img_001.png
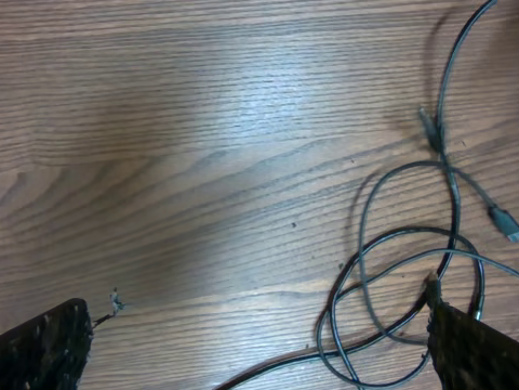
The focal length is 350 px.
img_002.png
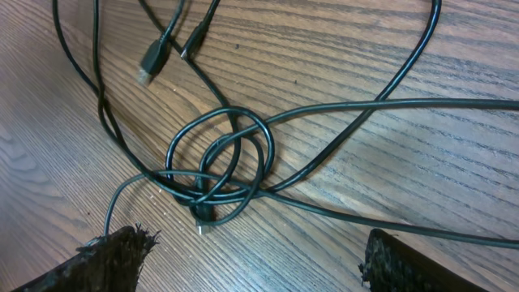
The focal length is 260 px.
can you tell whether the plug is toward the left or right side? left
